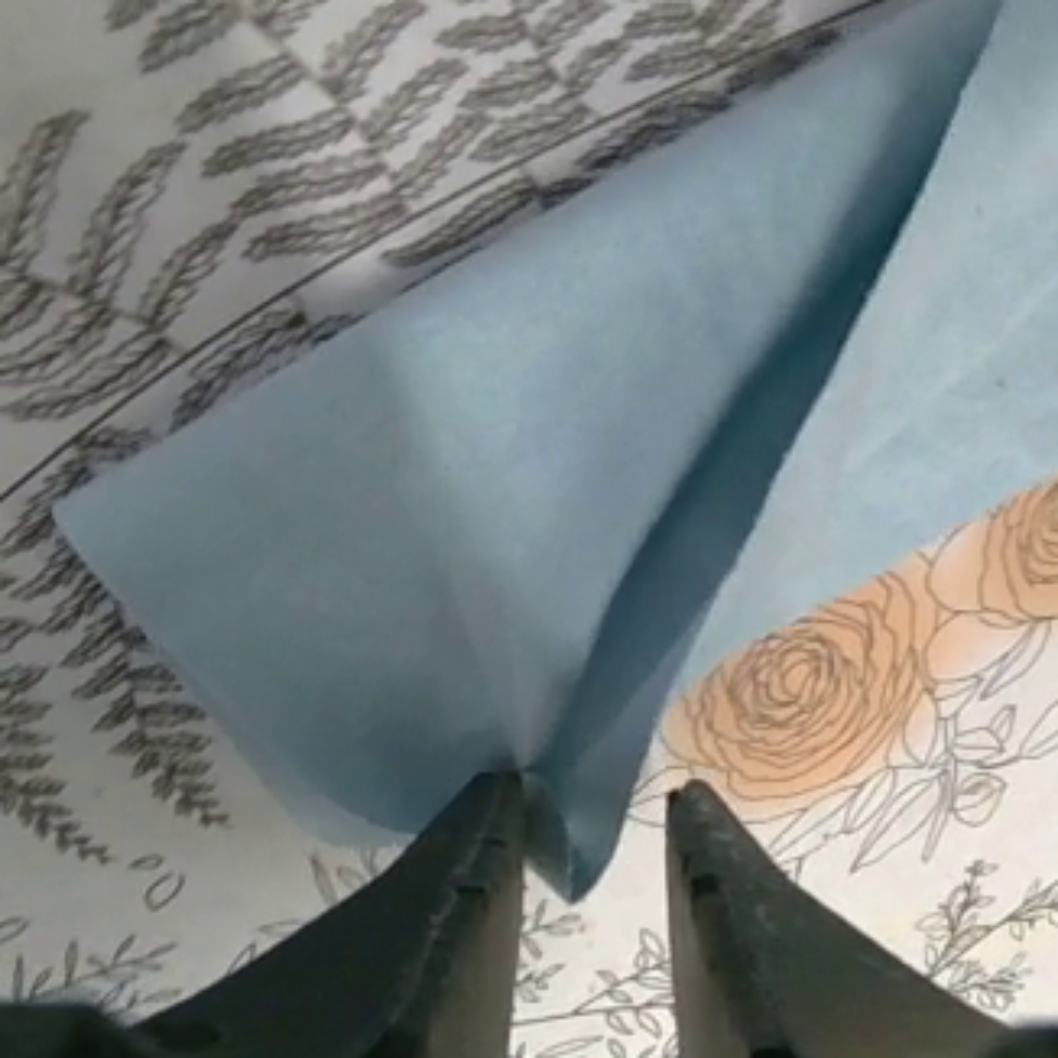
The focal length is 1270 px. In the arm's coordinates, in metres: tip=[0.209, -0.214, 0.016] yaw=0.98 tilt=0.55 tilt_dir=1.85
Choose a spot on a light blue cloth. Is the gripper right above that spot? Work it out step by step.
Light blue cloth: at (452, 553)
Where the gripper would land: (586, 799)
Error right in the picture ≈ -0.015 m
Error up in the picture ≈ 0.032 m
Picture right, in the arm's axes = (cos(yaw), sin(yaw)) = (cos(0.98), sin(0.98)) = (0.557, 0.830)
Picture up, in the arm's axes = (-sin(yaw), cos(yaw)) = (-0.830, 0.557)
Move = error right · picture right + error up · picture up = -0.015 · (0.557, 0.830) + 0.032 · (-0.830, 0.557) = (-0.035, 0.005) m
Goal = tip + move = (0.209, -0.214) + (-0.035, 0.005) = (0.174, -0.209) m
Length of the move = √((-0.035)² + 0.005²) = 0.035 m
Lined up (within 0.02 m)? 0.035 ≥ 0.02, so no
